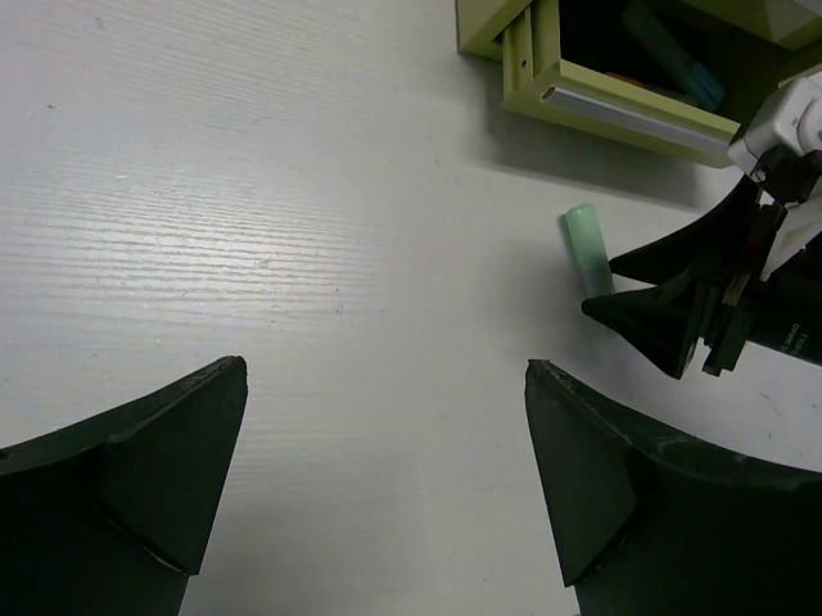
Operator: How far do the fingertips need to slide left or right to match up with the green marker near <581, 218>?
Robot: 134 mm to the right
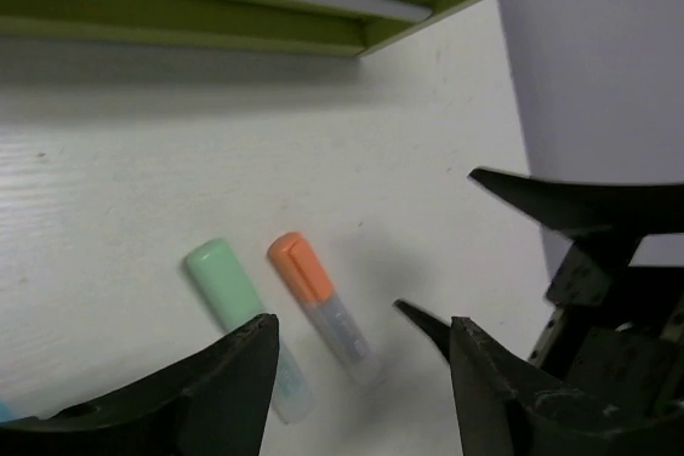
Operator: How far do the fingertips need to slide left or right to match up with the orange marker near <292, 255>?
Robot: 46 mm to the left
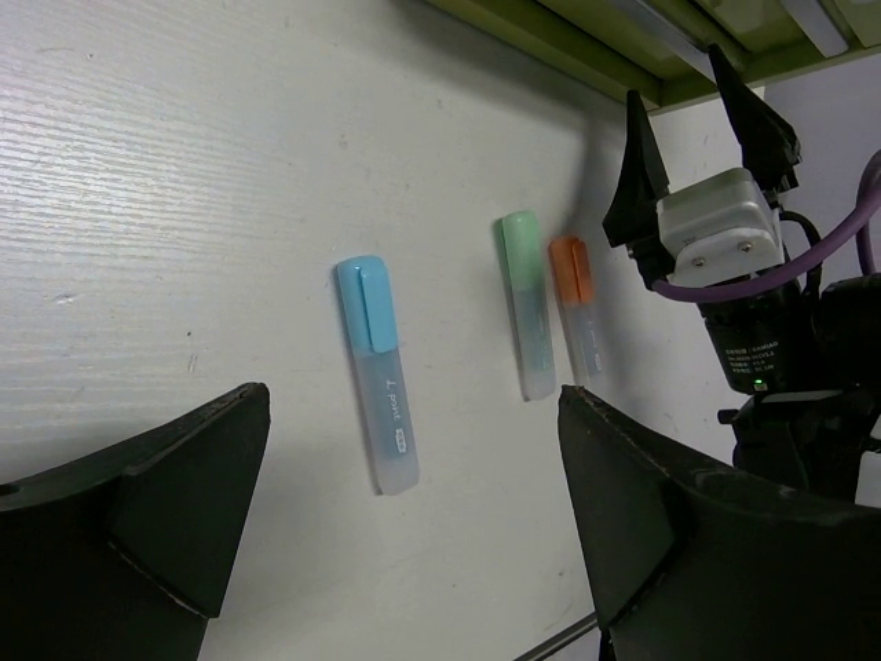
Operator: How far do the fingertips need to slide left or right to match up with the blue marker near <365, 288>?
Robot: 25 mm to the left
